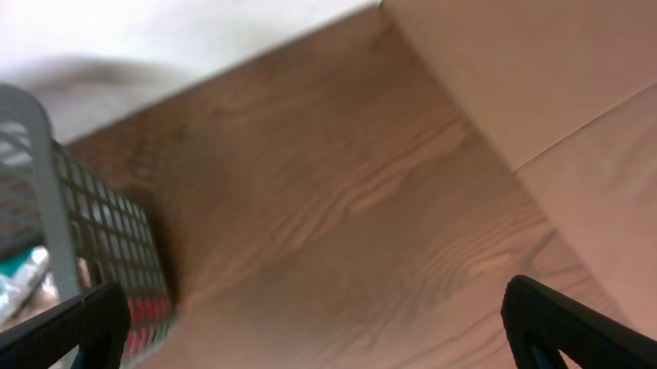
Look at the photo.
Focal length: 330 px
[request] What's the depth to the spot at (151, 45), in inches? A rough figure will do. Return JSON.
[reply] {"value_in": 19}
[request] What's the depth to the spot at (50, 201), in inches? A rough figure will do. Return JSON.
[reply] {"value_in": 11}
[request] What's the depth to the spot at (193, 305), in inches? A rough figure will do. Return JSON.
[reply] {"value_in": 19}
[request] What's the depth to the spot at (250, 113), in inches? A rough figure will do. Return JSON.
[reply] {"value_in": 23}
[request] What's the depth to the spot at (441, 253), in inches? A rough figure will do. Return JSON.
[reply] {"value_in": 20}
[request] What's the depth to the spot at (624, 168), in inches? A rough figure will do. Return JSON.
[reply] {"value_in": 19}
